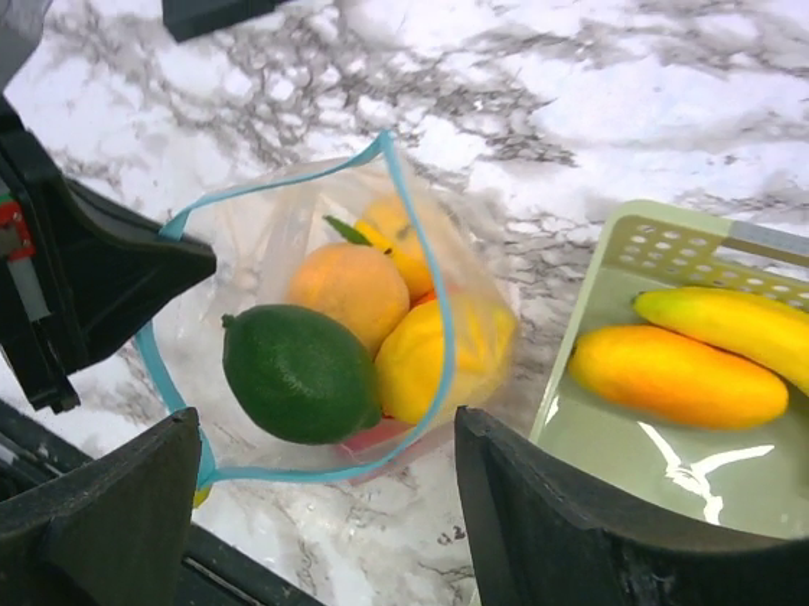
Given the banana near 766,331 and the bag near 470,331, the object closer to the gripper's fingertips is the bag.
From the bag near 470,331, the spot where the basket near 656,246 is lies, in the camera's frame, 13.0 centimeters to the right, 5.5 centimeters up and 6.1 centimeters forward.
Direction to move the gripper sideways, toward the yellow-orange fruit near 651,368: right.
the on-screen vertical direction for getting the yellow-orange fruit near 651,368 to the basket near 656,246 is up
